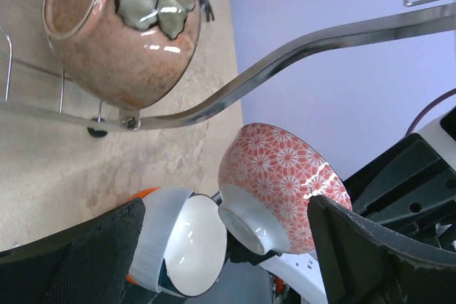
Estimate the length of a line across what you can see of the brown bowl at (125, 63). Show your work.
Actual size ≈ 9.9 cm
Edges: (56, 55), (192, 55)
Size in pixels = 192 - 56 = 136 px
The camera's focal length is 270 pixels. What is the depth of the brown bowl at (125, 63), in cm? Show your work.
Depth = focal length · actual size / size in pixels = 270 · 9.9 / 136 = 19.7 cm
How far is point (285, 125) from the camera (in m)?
0.690
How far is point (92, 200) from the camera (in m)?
0.311
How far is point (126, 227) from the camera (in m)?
0.125
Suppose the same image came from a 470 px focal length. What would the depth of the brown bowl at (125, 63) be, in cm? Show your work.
Depth = focal length · actual size / size in pixels = 470 · 9.9 / 136 = 34.2 cm
